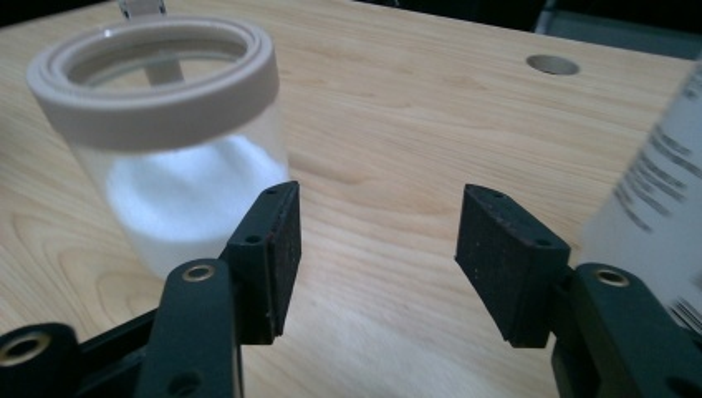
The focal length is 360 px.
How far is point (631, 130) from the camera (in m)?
0.264
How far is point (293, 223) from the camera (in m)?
0.095
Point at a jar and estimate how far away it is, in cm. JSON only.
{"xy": [174, 141], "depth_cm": 10.8}
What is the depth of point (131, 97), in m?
0.101
